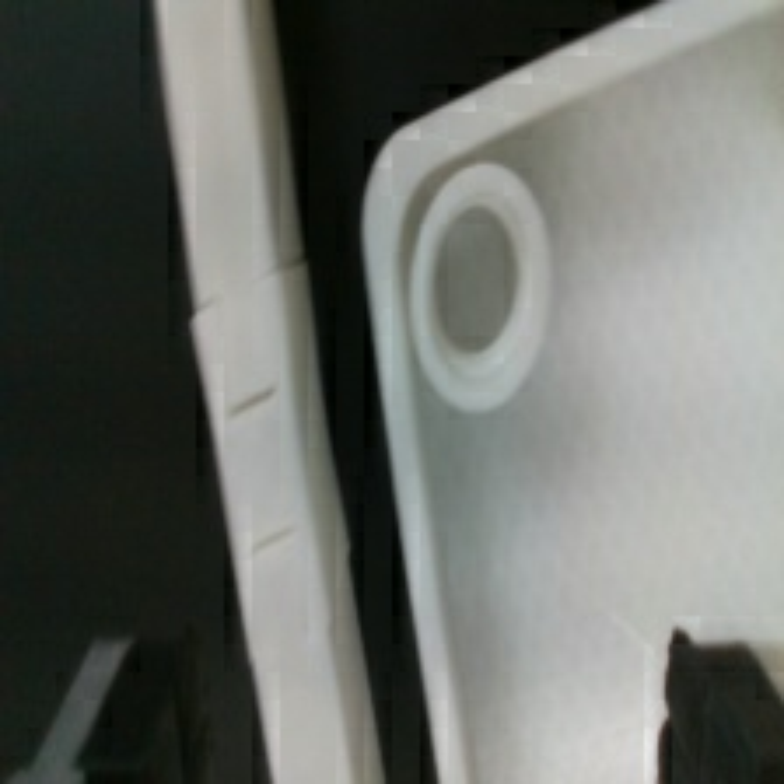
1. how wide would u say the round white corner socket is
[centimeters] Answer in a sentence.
Measured across, the round white corner socket comes to 3.2 cm.
